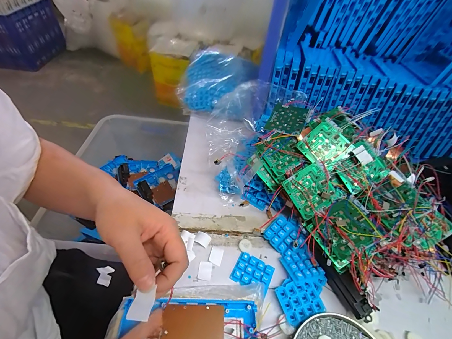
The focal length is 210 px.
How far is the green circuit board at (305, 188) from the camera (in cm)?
34.8
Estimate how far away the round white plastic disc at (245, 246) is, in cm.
37.0
